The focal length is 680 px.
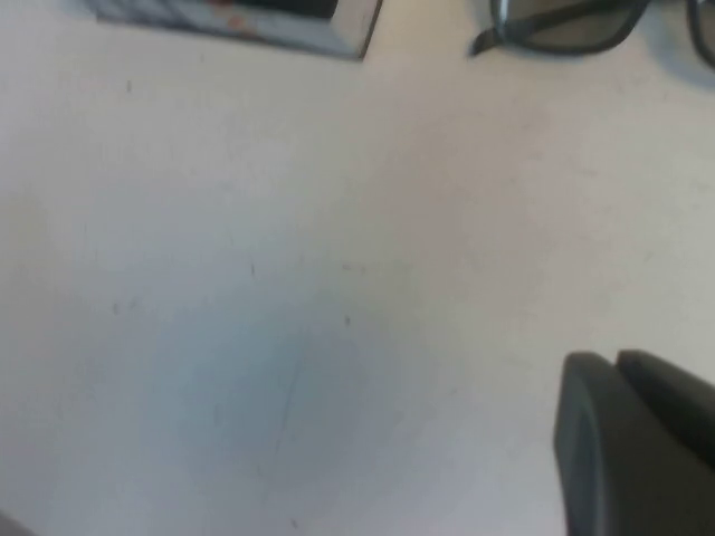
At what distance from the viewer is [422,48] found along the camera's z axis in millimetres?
325

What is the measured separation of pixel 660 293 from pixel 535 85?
10.4 centimetres

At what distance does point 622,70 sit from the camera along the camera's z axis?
284 millimetres

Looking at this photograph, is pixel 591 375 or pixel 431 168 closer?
pixel 591 375

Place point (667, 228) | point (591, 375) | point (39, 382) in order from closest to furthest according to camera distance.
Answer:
1. point (591, 375)
2. point (667, 228)
3. point (39, 382)

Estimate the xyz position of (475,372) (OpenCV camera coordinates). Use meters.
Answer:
(0.051, 0.038, 0.287)

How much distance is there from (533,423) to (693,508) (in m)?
0.223

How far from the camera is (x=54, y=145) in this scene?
42.0 centimetres

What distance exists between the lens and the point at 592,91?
0.939ft

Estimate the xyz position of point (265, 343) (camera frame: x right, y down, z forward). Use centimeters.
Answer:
(-4.4, 3.0, 33.0)

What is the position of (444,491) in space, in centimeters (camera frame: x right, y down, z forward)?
(3.7, 8.8, 28.7)

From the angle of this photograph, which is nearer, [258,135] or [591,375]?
[591,375]

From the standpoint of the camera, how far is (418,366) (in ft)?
0.981

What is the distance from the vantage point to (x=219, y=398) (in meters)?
0.339

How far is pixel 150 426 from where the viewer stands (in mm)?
354

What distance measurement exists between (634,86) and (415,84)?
9.7 cm

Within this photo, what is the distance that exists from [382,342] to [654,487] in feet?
0.792

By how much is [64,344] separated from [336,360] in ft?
0.565

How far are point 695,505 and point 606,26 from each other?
27.0cm

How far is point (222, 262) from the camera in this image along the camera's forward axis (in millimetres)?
351

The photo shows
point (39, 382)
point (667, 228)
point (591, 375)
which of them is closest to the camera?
point (591, 375)

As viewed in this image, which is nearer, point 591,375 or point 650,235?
point 591,375

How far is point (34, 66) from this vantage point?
1.447 ft
